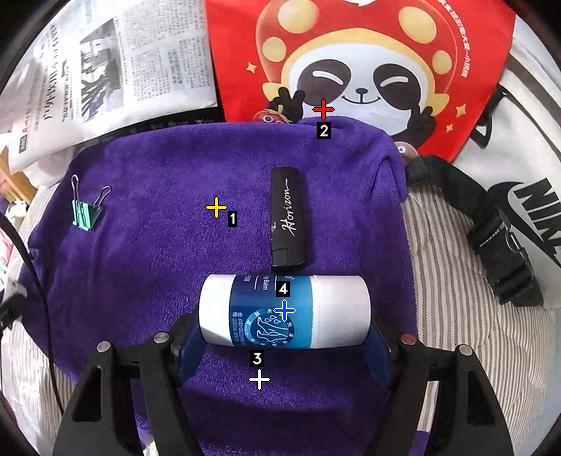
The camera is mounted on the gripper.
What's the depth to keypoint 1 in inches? 5.9 inches.
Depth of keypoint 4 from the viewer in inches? 3.3 inches.
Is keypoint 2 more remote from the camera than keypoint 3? Yes.
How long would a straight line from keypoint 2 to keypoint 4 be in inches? 5.6 inches.
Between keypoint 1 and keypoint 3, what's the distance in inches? 4.6 inches.
